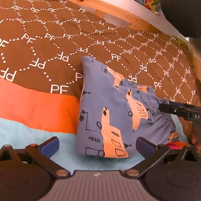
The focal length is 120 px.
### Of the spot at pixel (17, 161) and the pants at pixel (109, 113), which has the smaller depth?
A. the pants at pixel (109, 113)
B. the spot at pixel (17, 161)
B

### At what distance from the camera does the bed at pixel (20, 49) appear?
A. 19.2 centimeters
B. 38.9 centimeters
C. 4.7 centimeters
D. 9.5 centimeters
A

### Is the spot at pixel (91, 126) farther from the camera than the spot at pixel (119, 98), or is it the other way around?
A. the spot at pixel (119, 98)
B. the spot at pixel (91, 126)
A

